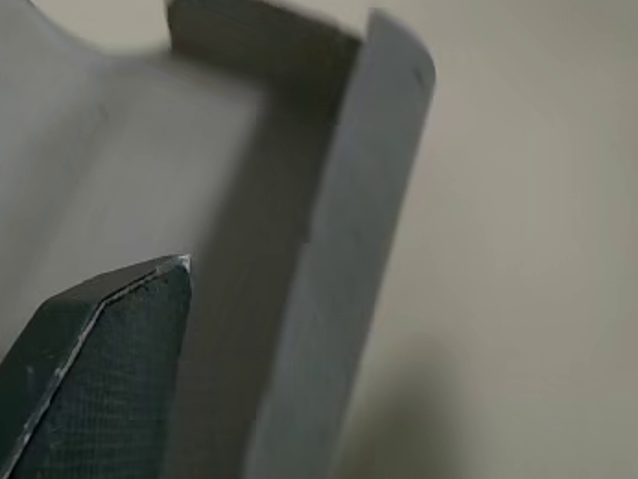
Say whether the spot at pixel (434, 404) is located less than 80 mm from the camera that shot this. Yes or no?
no

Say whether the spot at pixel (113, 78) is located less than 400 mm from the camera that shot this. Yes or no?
yes

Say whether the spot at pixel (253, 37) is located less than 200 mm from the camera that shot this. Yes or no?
yes

